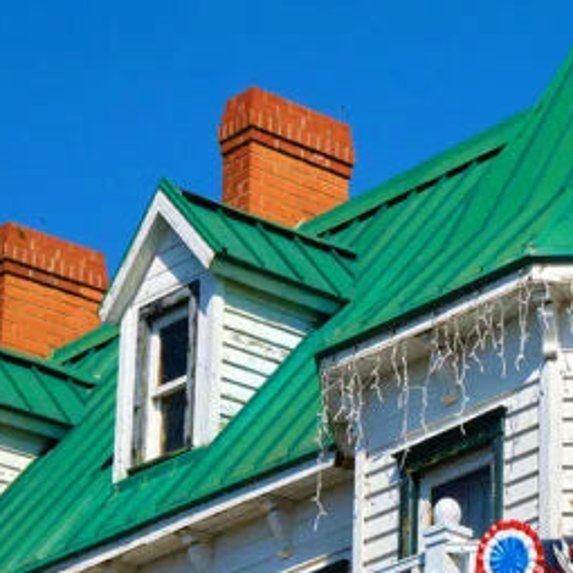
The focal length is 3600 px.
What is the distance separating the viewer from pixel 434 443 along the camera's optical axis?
77.0 feet

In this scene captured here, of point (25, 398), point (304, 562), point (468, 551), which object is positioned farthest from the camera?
point (25, 398)

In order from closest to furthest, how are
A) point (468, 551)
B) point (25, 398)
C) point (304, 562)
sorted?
point (468, 551) → point (304, 562) → point (25, 398)

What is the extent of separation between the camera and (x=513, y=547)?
19995 millimetres

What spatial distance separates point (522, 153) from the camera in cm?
2488

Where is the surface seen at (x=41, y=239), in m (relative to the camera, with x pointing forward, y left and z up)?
(36.46, 2.47, 0.48)

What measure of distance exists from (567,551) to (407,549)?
340 cm

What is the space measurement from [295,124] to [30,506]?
205 inches

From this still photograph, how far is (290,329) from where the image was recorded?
2812cm

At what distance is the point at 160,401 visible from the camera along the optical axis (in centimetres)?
2833

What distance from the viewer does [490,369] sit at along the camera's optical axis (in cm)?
2310

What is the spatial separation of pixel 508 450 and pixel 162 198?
19.7 ft

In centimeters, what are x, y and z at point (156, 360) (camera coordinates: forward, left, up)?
(2824, 102, -58)

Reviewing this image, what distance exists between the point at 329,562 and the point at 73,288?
472 inches

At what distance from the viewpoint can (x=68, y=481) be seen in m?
30.0

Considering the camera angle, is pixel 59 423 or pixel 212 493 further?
pixel 59 423

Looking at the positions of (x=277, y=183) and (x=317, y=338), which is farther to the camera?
(x=277, y=183)

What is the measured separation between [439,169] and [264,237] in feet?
6.55

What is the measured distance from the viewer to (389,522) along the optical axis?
23730 millimetres

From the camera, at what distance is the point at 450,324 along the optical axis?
2321 cm

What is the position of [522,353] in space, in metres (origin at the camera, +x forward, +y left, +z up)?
(22.89, -1.50, -0.43)

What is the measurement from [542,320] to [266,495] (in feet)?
12.0

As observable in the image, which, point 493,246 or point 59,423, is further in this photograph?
point 59,423
